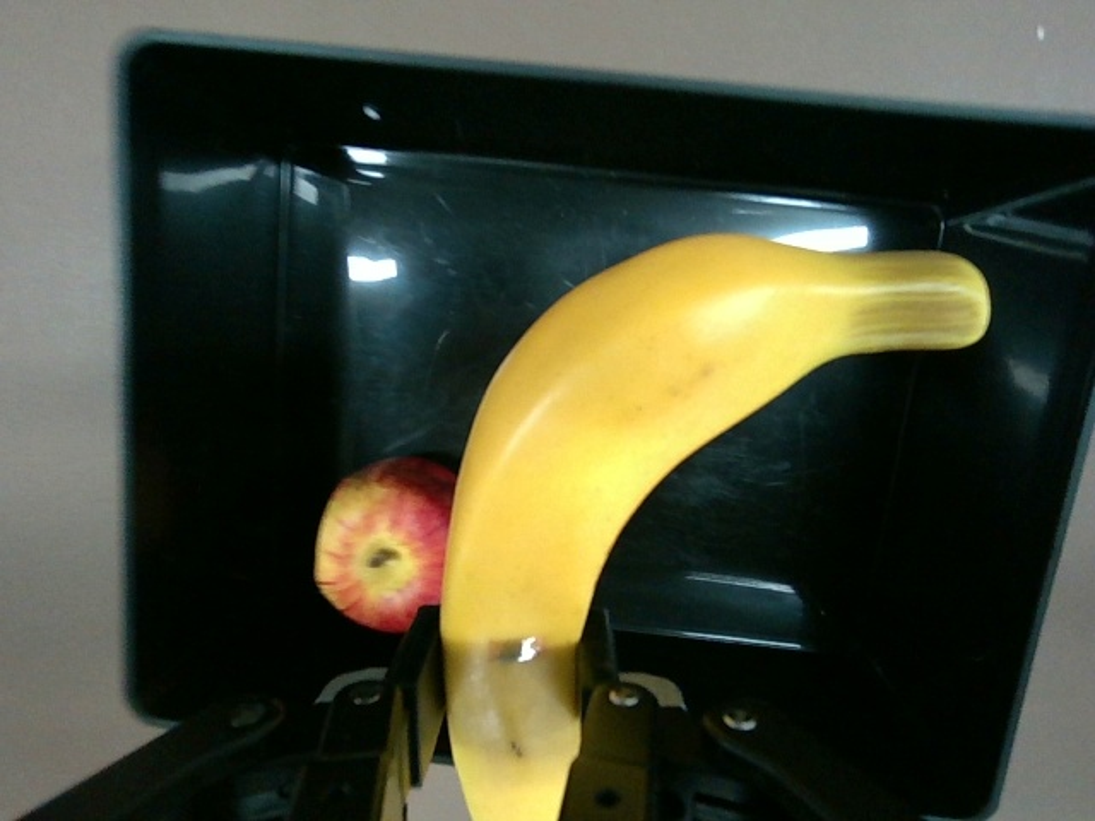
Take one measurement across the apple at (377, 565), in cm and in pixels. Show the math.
Actual size ≈ 7.2 cm
Edge pixels: (369, 628), (393, 459)
Size in the image = √((393 - 369)² + (628 - 459)²) = 171 px
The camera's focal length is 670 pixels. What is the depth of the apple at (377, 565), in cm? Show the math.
Distance from the camera = focal length · actual size / size in the image = 670 · 7.2 / 171 = 28.2 cm
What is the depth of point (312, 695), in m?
0.279
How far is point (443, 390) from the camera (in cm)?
31.8
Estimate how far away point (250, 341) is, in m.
0.280
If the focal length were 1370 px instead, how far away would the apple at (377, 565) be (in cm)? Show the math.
Distance from the camera = focal length · actual size / size in the image = 1370 · 7.2 / 171 = 57.7 cm
